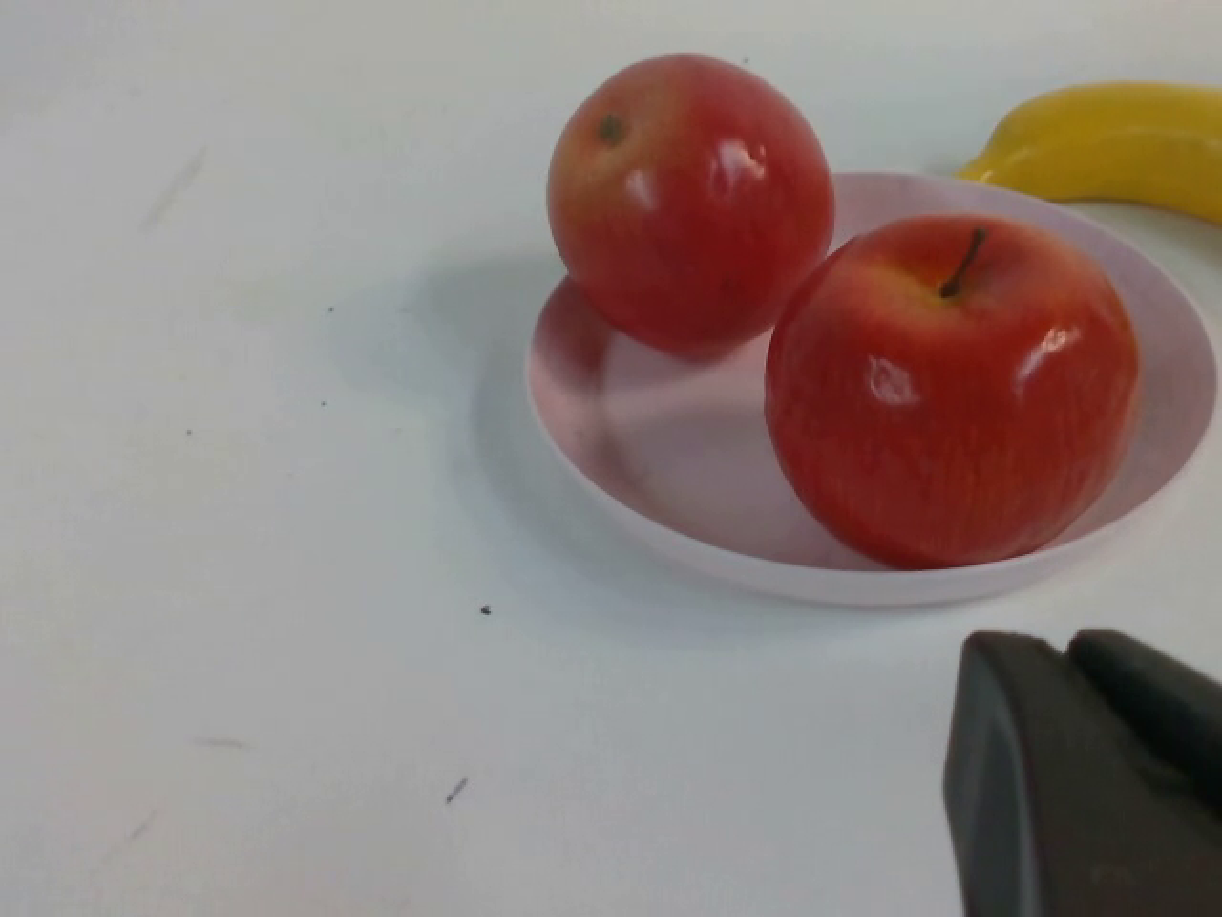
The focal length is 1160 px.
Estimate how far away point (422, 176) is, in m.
0.449
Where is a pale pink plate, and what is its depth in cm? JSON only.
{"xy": [663, 438], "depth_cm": 32.5}
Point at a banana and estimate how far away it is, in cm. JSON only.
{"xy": [1093, 142], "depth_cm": 38.2}
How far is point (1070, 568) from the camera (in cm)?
28.0
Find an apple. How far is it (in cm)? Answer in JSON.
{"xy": [951, 371], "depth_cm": 23.5}
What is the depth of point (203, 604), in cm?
29.7
